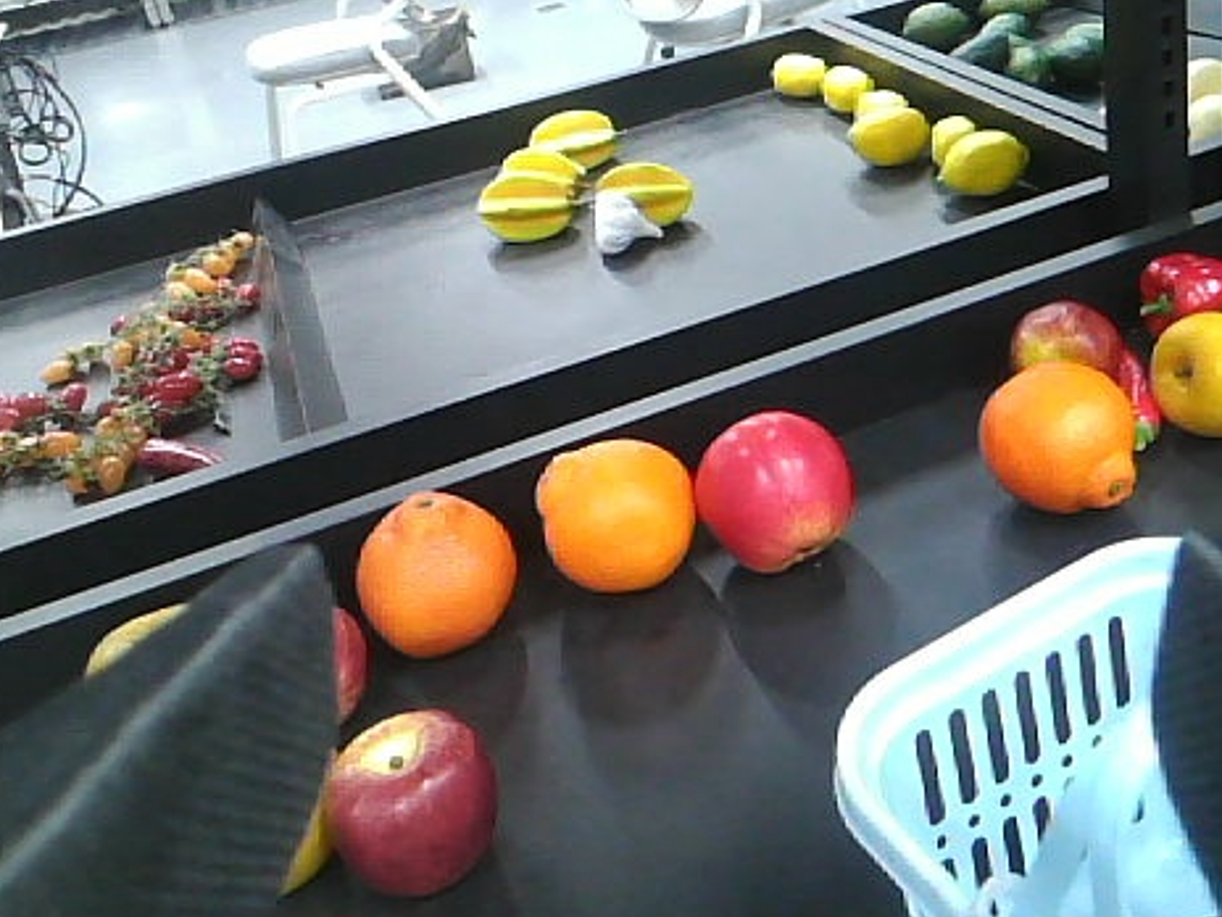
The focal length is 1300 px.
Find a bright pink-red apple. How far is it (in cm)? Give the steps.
Location: (772, 480)
Opposite edges: (715, 537), (836, 440)
Size in pixels = sqrt((836 - 715)**2 + (537 - 440)**2) = 155 px
True size ~ 9.2 cm
Depth = focal length * true size / size in pixels = 1300 * 9.2 / 155 = 77.2 cm
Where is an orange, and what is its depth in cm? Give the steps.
Location: (441, 565)
Opposite edges: (378, 631), (492, 518)
Size in pixels = sqrt((492 - 378)**2 + (631 - 518)**2) = 161 px
True size ~ 8.8 cm
Depth = focal length * true size / size in pixels = 1300 * 8.8 / 161 = 71.1 cm
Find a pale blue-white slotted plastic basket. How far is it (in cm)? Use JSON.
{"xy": [1002, 789], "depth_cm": 52.2}
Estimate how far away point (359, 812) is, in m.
0.59
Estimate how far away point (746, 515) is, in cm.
75.6
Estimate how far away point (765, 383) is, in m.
0.88
